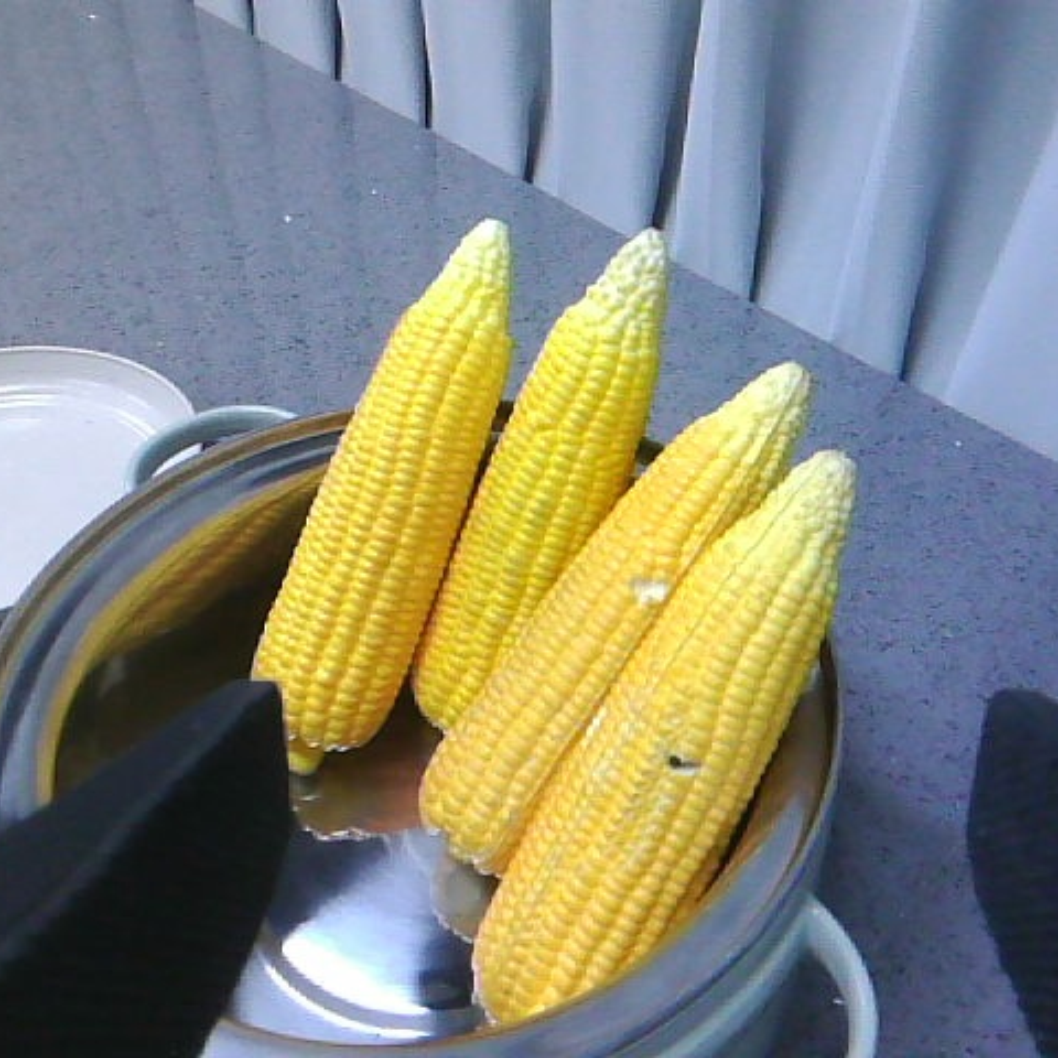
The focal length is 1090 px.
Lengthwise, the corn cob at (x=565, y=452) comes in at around 6.9 inches.
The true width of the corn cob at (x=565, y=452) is 1.6 inches.
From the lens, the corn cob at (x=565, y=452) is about 13.5 inches away.
